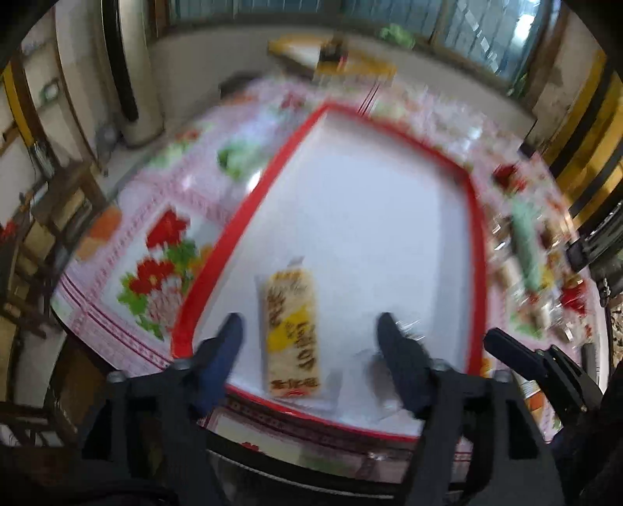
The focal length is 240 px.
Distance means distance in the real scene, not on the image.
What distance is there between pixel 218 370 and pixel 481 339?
0.18 metres

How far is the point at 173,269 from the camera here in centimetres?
15.3

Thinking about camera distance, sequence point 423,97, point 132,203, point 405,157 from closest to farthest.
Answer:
point 132,203
point 405,157
point 423,97

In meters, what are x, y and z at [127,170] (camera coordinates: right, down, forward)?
(-1.295, -0.619, 1.258)

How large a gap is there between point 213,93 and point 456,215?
1770mm

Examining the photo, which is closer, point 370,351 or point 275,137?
point 370,351

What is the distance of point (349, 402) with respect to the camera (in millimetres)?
133

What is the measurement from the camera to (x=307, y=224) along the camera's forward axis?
18.1cm

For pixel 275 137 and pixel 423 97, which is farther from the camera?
pixel 423 97

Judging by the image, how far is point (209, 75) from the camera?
1.19 m

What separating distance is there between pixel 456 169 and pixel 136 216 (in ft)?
1.12

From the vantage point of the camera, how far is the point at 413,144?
0.792 ft

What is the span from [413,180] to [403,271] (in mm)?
114

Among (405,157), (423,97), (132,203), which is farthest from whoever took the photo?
(423,97)

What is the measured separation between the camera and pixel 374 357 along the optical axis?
14.8 centimetres

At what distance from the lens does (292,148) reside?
199 millimetres

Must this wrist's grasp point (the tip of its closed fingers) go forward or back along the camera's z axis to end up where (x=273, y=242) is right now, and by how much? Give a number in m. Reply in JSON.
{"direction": "forward", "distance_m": 0.038}

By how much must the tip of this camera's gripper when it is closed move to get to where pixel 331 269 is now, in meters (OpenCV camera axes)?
(0.016, -0.026, 0.038)

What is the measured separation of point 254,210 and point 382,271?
0.11 metres

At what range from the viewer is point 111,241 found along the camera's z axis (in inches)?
5.66

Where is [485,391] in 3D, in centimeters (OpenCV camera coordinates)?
(7.0, 5.3, 6.4)

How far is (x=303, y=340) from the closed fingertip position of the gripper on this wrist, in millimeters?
14

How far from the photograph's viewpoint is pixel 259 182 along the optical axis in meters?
0.17

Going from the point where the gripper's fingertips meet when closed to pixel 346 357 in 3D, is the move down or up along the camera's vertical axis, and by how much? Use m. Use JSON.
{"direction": "down", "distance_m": 0.030}

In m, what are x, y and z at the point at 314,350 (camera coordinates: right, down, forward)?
(0.003, 0.054, 0.131)

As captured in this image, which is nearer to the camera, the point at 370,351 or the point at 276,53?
the point at 370,351

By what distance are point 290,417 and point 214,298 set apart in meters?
0.09
